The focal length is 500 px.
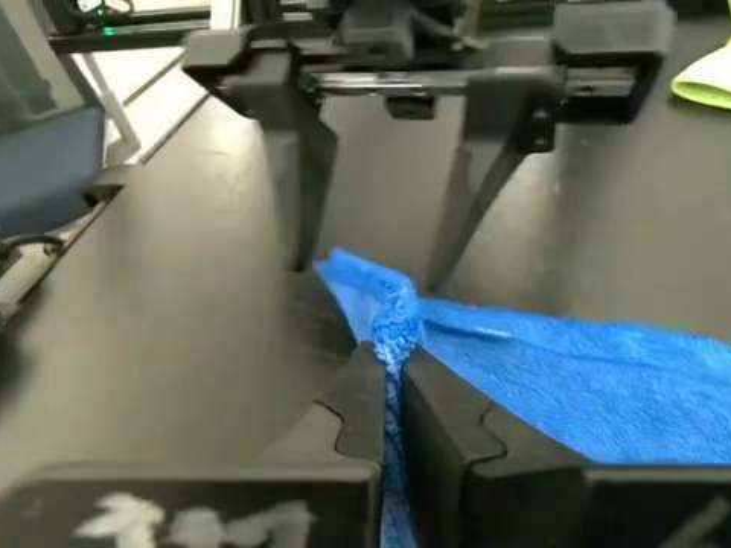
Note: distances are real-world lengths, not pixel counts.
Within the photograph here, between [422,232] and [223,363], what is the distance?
12.2cm

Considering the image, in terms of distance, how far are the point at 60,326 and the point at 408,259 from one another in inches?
7.13

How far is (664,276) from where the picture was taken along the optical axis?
0.747 feet

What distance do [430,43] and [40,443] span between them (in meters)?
0.226

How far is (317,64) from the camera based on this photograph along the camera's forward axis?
20.8 centimetres

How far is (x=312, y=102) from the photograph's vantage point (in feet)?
0.721

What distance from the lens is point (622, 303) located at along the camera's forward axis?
0.717 feet

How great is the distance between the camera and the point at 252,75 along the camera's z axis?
19.8cm

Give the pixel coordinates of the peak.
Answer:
(372,280)

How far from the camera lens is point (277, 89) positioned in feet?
0.639

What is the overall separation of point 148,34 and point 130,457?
0.510 m

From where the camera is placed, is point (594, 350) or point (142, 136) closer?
point (594, 350)

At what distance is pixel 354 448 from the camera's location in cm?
6.1

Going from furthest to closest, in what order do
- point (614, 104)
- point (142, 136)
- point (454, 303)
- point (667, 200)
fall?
point (142, 136)
point (667, 200)
point (454, 303)
point (614, 104)

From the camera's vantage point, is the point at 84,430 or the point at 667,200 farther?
the point at 667,200

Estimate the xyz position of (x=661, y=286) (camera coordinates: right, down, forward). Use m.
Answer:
(0.130, 0.006, 0.223)

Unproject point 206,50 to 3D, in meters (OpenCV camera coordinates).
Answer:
(-0.067, -0.093, 0.203)

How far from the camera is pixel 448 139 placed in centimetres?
33.1
